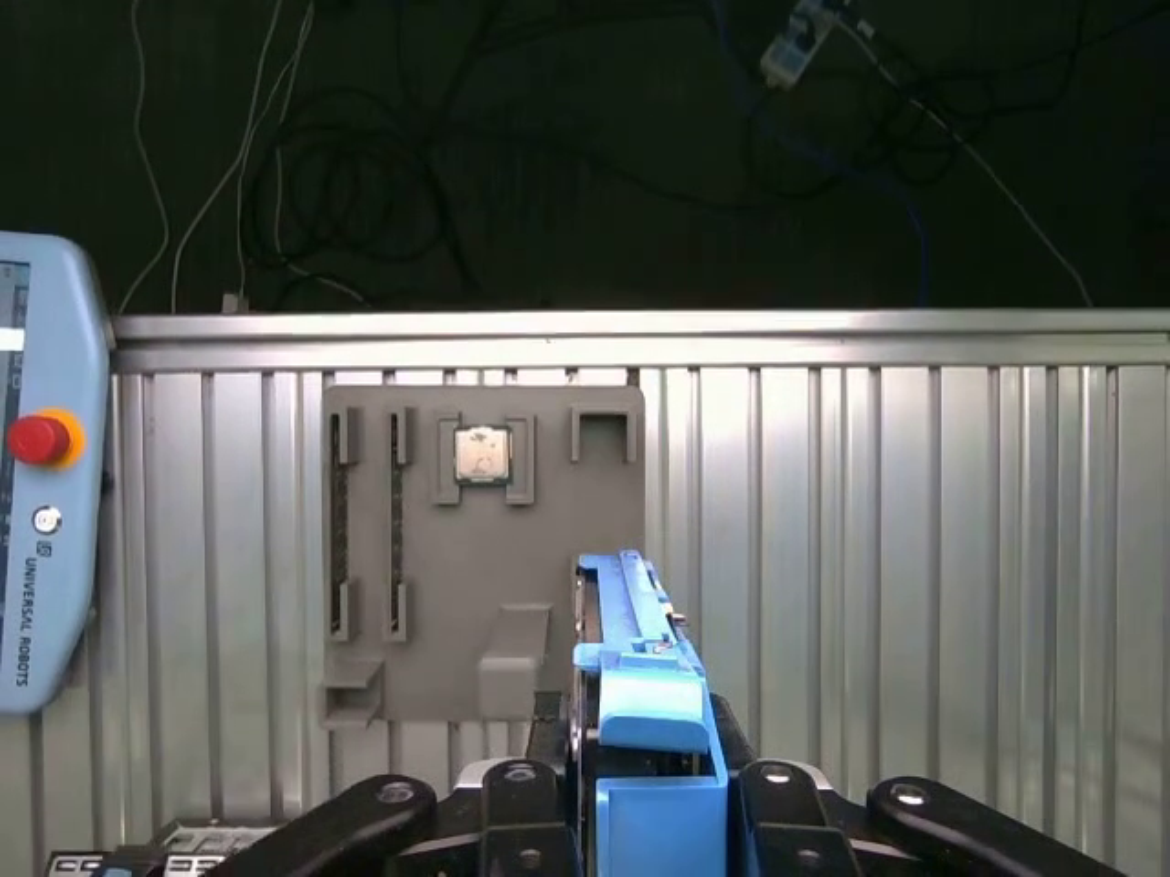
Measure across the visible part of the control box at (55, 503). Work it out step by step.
True span: about 27.9 cm
Endpoints: (55, 238), (55, 691)
Span in the image = 691 - 238 = 453 px
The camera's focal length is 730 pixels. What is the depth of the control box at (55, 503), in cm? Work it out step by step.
Depth = focal length * true span / span in the image = 730 * 27.9 / 453 = 45.0 cm
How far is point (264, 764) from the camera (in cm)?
47.5
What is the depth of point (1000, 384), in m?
0.476
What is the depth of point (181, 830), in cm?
46.7
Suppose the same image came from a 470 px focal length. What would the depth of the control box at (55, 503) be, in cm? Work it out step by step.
Depth = focal length * true span / span in the image = 470 * 27.9 / 453 = 28.9 cm
